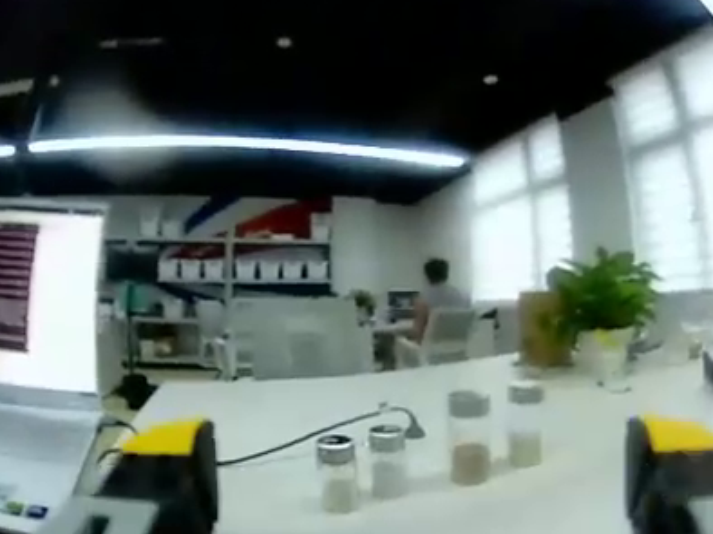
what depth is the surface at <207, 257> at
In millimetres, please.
5098 mm.
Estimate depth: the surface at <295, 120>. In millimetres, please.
3757 mm.
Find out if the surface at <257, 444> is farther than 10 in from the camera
Yes.
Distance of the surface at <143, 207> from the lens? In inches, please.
195.3 in.
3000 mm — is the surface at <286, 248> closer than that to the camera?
No.
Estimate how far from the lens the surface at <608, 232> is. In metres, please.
2.503 m.
